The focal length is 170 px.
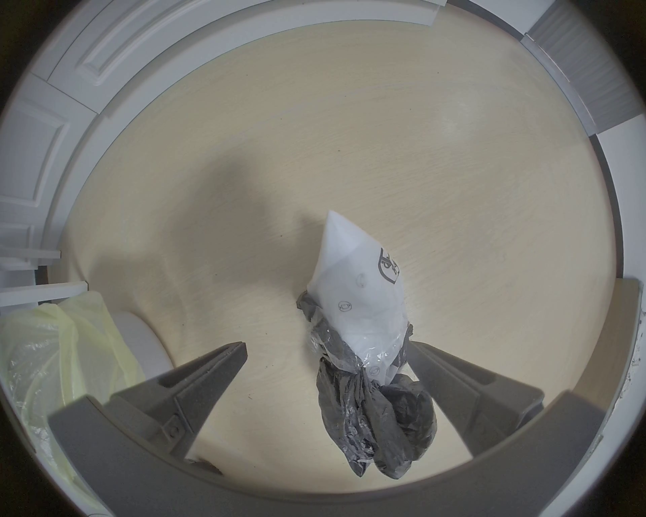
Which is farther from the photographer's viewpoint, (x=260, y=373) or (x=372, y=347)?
(x=260, y=373)

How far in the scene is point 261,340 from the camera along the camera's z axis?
18.0cm

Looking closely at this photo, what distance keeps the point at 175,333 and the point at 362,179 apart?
1.019 feet

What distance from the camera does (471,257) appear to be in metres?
0.175

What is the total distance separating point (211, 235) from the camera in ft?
0.592

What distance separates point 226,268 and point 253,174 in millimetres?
110

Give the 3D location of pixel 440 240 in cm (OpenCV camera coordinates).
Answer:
(13.4, -2.1, 17.6)

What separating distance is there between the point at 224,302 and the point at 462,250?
287 mm

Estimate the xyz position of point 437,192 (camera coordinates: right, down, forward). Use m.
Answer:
(0.135, -0.078, 0.176)

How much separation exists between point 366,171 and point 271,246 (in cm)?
13.2

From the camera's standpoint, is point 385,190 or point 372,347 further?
point 385,190

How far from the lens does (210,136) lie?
18.0 cm

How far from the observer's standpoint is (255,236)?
17.9cm

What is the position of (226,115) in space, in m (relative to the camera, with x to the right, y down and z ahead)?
(-0.134, -0.199, 0.179)

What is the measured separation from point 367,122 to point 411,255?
0.170 metres

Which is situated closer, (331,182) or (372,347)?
(372,347)

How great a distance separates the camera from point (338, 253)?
0.095 meters

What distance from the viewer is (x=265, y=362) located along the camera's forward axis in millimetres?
180

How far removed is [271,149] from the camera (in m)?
0.179

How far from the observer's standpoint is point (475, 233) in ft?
0.574

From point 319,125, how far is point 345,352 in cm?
23.4
